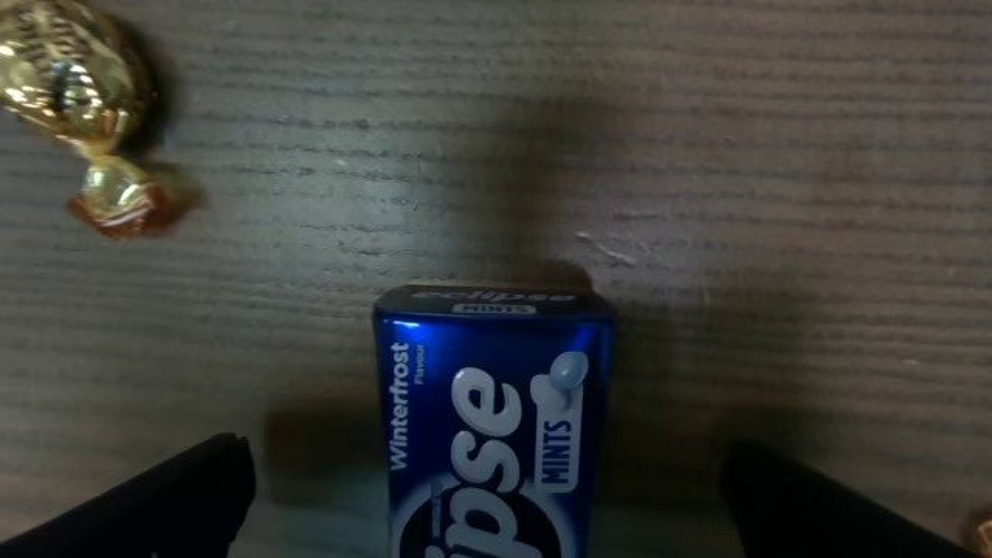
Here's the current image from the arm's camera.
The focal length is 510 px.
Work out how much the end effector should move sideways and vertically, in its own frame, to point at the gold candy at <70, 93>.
left: 0.070 meters, up: 0.062 meters
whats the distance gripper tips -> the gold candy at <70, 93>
0.094 meters
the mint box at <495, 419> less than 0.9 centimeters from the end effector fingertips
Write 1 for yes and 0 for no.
0
